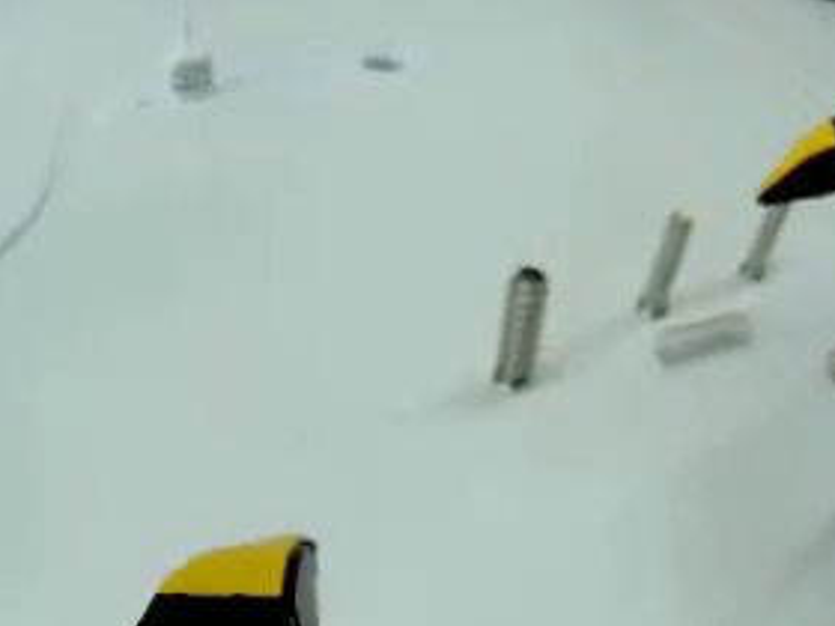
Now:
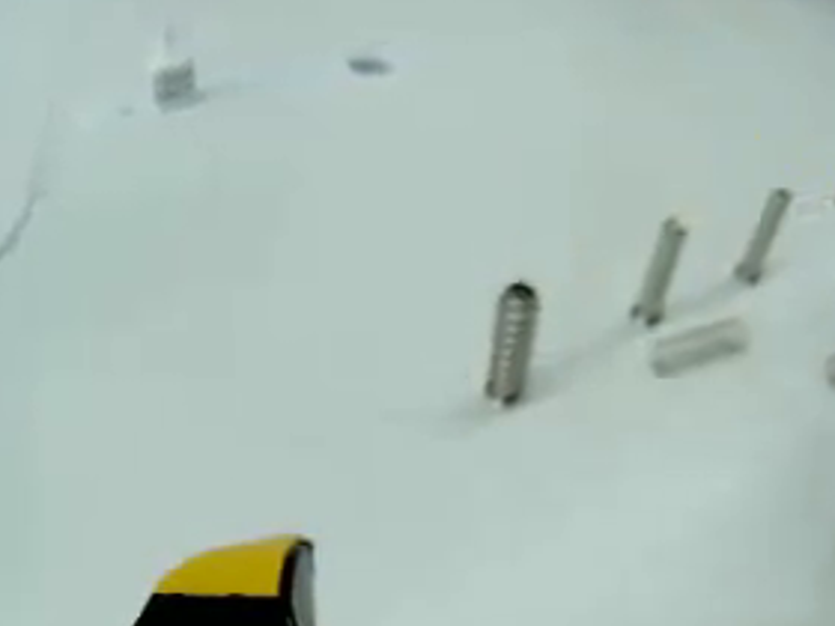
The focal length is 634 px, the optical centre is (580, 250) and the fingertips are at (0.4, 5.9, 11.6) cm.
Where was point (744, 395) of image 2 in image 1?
[746, 388]
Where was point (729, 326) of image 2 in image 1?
[732, 320]
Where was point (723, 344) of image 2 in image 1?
[726, 336]
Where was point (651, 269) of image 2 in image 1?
[657, 262]
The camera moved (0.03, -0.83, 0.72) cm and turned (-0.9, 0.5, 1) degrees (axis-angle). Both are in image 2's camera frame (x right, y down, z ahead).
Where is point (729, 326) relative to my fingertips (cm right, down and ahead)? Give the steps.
Same point in image 1: (732, 320)
Lens distortion: small
With the camera's turn undone = (732, 320) rotated by (0.9, -0.5, -1) degrees = (727, 307)
Shift in y = 307 - 326 = -19 px
Pixels from centre = 307 - 250 = 57 px
Depth = (focal length * move down - pixels from centre * move ahead) / shift = (634 * (-0.83) - 57 * 0.72) / (-19) = (-526.22 - 41.04) / (-19) = -567.26 / (-19) = 29.9 cm
Right of the camera ≈ 7.2 cm
Down from the camera ≈ 3.7 cm
From the fingertips = (right, down, depth) - fingertips = (7.2, 3.7, 29.9) - (0.4, 5.9, 11.6) = (6.8, -2.2, 18.3) cm
Is that point where the fingertips would close? no
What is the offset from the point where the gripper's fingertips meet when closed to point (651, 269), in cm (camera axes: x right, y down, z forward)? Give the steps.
Same point in image 1: (657, 262)
Lens distortion: small
With the camera's turn undone = (657, 262) rotated by (0.9, -0.5, -1) degrees = (651, 251)
Shift in y = 251 - 269 = -18 px
Pixels from centre = 251 - 250 = 1 px
Depth = (focal length * move down - pixels from centre * move ahead) / shift = (634 * (-0.83) - 1 * 0.72) / (-18) = (-526.22 - 0.72) / (-18) = -526.94 / (-18) = 29.3 cm
Right of the camera = (x - centre x) * depth / focal length = (651 - 580) * 29.3 / 634 = 3.3 cm
Down from the camera = (y - centre y) * depth / focal length = (269 - 250) * 29.3 / 634 = 0.9 cm
From the fingertips = (right, down, depth) - fingertips = (3.3, 0.9, 29.3) - (0.4, 5.9, 11.6) = (2.9, -5.0, 17.7) cm
Is that point where the fingertips would close? no
